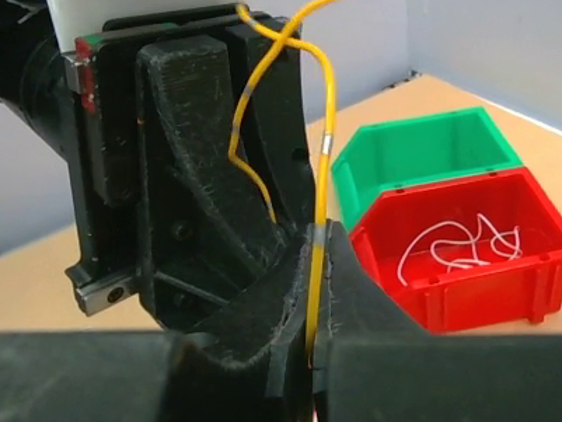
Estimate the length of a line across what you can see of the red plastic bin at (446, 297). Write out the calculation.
True size ~ 12.9 cm
Opposite edges: (457, 180), (483, 325)
Apparent size = sqrt((483 - 457)**2 + (325 - 180)**2) = 147 px
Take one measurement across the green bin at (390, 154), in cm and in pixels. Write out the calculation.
True size ~ 17.7 cm
Opposite edges: (335, 185), (494, 126)
Apparent size = sqrt((494 - 335)**2 + (185 - 126)**2) = 170 px
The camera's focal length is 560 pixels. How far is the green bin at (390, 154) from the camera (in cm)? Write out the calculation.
Distance = focal length * true size / apparent size = 560 * 17.7 / 170 = 58.3 cm
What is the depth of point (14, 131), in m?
0.615
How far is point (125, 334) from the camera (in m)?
0.034
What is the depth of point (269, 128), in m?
0.169
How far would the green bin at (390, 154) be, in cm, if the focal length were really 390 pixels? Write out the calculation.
Distance = focal length * true size / apparent size = 390 * 17.7 / 170 = 40.6 cm
